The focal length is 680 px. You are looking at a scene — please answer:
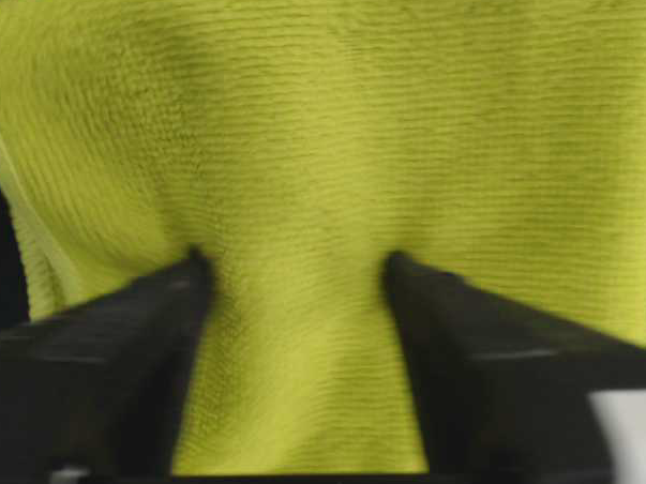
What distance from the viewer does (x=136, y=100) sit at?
0.459 ft

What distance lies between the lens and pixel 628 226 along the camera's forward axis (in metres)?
0.13

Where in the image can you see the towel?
(327,115)

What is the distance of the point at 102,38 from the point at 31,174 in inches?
1.78

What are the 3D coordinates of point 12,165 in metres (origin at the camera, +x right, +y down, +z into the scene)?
(-0.069, -0.017, 0.150)

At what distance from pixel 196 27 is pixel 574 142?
0.251 ft

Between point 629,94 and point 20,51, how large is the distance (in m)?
0.12

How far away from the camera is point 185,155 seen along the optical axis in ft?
0.45

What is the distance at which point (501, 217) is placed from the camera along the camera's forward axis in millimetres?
157

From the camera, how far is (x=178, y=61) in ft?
0.44

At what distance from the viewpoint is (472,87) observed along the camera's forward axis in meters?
0.15

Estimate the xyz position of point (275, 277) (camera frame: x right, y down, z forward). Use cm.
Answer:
(-1.1, 0.8, 15.3)

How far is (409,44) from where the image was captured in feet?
0.47

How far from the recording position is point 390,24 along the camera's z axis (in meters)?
0.14
